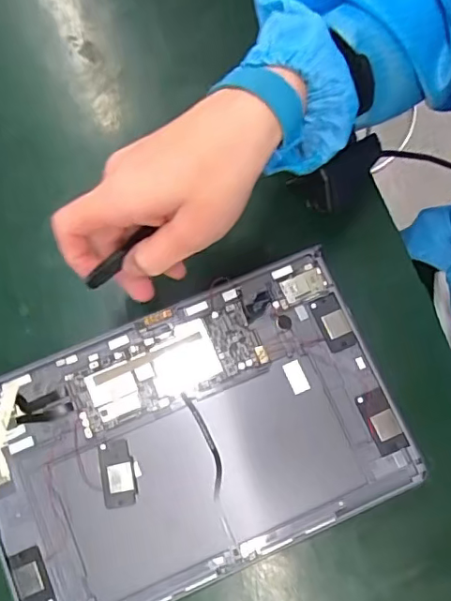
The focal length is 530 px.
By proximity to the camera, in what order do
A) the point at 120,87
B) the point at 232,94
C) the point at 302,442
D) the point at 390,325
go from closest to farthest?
the point at 232,94
the point at 302,442
the point at 390,325
the point at 120,87

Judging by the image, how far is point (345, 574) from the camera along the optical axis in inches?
12.60

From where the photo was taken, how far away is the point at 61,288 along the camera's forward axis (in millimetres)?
397

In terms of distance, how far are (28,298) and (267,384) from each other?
18.5cm

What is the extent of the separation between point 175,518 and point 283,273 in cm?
17.3

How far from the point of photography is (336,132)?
31.8 centimetres

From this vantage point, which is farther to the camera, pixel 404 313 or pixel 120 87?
pixel 120 87

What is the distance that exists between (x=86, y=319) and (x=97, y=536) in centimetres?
15.3

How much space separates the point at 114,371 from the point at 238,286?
0.098m

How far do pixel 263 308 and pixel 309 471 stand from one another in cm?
10.9

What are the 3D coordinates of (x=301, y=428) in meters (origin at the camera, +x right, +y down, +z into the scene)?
(0.049, 0.082, 0.331)

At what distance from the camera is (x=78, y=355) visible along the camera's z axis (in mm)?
349

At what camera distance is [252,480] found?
32.4 cm

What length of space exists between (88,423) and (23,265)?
135 millimetres

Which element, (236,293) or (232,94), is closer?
(232,94)

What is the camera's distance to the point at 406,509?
1.081ft

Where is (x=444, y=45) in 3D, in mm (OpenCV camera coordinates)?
(143, -163, 359)

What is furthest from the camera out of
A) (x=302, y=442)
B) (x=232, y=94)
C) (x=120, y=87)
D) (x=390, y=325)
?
(x=120, y=87)

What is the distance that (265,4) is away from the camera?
0.357 m

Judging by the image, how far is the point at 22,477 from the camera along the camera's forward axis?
32.6 centimetres

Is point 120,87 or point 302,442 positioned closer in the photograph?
point 302,442

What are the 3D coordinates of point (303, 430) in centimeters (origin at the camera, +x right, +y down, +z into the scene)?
(5.0, 8.4, 33.1)

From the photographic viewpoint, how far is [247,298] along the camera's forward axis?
357mm
